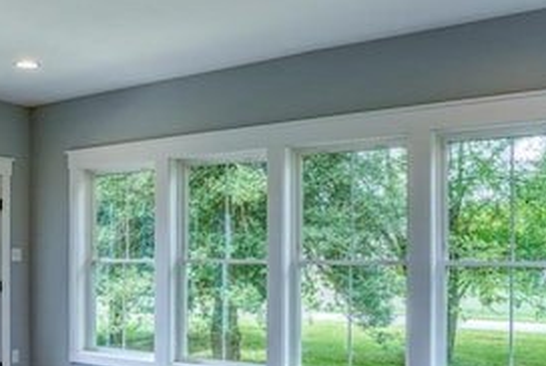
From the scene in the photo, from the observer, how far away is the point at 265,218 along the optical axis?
4970 millimetres

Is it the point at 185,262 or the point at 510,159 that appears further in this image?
the point at 185,262

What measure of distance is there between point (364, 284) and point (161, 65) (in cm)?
215

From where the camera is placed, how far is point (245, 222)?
5.10 metres

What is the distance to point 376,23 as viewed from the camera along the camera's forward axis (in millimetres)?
4328

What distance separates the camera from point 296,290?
189 inches

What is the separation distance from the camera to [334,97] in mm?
4767

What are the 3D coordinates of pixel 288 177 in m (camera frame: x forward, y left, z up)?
(4.86, -0.08, 0.02)

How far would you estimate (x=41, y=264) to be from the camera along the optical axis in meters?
5.90

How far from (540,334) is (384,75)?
6.00 ft

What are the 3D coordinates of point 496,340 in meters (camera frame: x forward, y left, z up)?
(4.26, -1.31, -0.96)

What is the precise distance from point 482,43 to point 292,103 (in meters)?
1.23

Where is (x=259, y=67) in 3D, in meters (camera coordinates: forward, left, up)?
(5.06, 0.12, 0.82)

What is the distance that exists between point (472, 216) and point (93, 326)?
3.25 m

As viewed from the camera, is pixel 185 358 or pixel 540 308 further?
pixel 185 358

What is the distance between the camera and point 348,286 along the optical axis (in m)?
4.66

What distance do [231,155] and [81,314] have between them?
1987mm

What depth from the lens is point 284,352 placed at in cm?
473

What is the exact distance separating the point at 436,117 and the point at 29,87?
3162 millimetres

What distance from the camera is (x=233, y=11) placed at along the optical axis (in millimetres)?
3983
